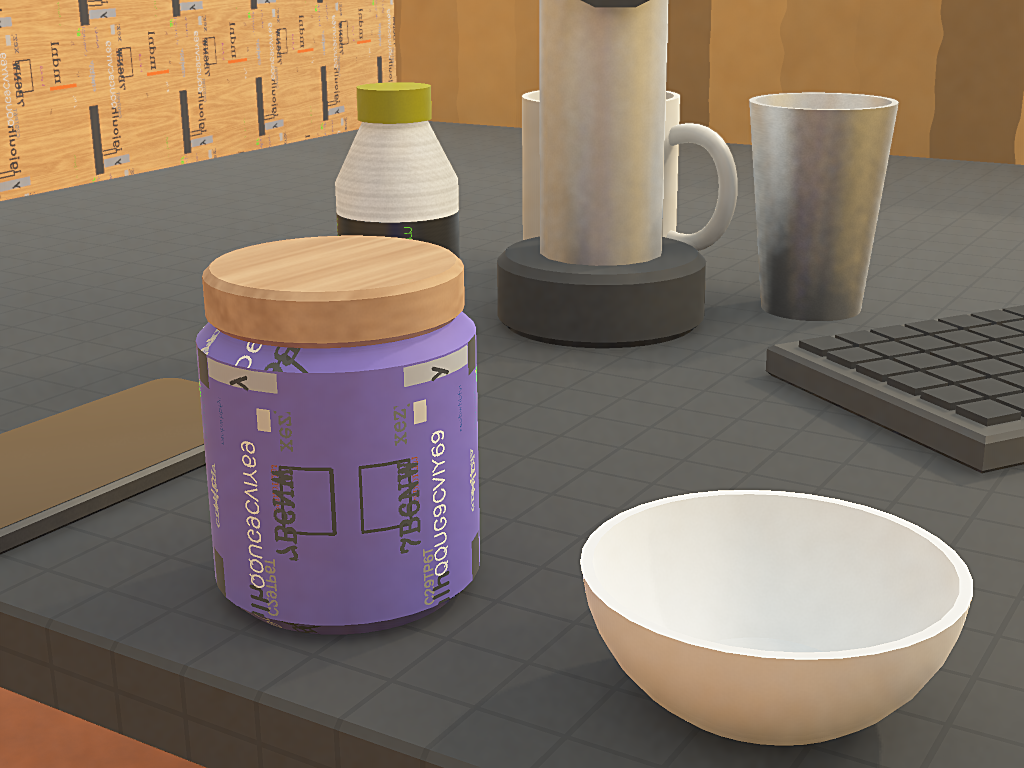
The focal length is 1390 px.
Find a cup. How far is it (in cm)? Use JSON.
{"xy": [818, 198], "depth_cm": 65.7}
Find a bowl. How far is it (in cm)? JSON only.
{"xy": [774, 602], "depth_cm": 37.5}
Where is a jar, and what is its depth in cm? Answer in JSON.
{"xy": [340, 431], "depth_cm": 35.8}
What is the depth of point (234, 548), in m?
0.381
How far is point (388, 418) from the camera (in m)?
0.361
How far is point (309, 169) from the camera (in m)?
1.127
